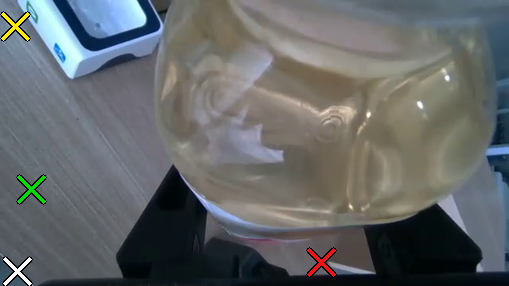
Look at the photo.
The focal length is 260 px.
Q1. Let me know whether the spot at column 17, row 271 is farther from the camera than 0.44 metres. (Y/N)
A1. N

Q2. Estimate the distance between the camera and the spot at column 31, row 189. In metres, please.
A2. ~0.266 metres

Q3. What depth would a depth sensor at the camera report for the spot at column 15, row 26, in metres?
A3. ~0.278 metres

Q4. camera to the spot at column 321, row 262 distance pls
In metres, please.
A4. ~0.527 metres

